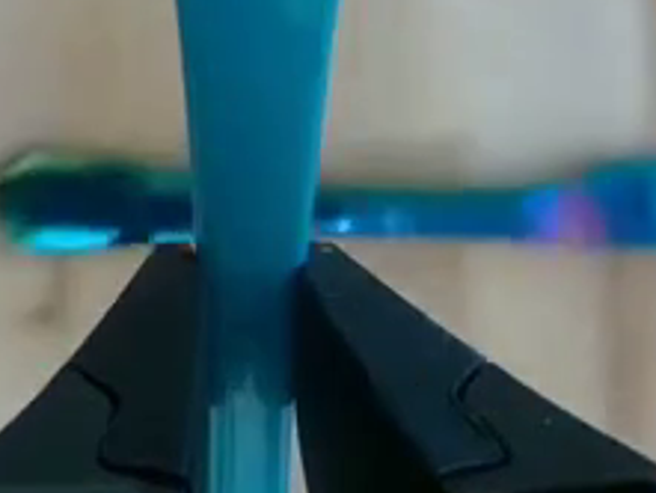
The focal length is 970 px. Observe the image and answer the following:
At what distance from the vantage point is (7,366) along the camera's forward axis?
0.641 feet

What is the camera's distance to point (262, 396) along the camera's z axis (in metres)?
0.098

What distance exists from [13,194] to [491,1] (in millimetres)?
109

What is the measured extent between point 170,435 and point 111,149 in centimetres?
13.5

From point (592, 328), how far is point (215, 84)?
6.54 inches

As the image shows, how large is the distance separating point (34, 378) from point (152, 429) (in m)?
0.140

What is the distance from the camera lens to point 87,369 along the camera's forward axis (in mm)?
75

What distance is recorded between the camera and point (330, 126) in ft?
0.675

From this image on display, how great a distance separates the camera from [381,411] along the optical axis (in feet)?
0.254

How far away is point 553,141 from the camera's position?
221 millimetres

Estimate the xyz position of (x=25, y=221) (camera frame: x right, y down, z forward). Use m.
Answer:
(-0.060, -0.005, 0.188)

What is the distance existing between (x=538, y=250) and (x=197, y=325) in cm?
15.1

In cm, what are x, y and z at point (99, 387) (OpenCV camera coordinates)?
(-1.7, 1.0, 7.2)

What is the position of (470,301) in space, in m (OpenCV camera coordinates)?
(0.030, 0.011, 0.222)

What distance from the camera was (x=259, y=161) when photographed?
8.8 cm

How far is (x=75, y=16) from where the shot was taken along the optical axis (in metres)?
0.186

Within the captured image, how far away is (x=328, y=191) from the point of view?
0.207 m

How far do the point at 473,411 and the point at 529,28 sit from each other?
0.157 meters
